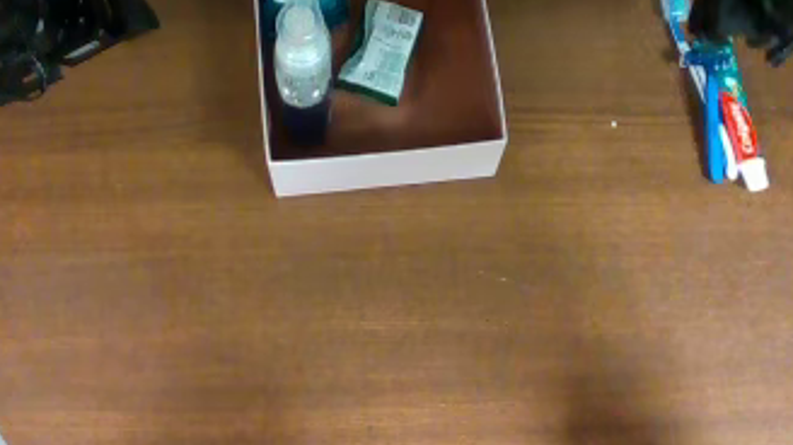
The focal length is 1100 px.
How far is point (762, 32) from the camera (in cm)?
75.1
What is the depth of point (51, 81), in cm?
89.6
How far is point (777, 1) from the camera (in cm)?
72.7
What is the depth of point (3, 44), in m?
0.76
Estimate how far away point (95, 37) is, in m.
0.79
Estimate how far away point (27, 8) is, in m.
0.76
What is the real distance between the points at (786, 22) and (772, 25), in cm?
1.5
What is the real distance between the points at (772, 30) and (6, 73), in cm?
54.6
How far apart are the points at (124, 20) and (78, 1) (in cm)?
3.5
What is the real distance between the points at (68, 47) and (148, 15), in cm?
9.5
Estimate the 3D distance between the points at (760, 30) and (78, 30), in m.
0.48
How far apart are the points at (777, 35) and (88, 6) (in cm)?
48.4
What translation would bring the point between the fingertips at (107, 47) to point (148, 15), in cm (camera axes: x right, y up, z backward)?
3.8, 2.4, 2.4
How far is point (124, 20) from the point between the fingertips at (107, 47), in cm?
10.0
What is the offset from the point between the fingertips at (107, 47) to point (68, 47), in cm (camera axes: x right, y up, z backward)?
-0.4, -0.3, 10.4
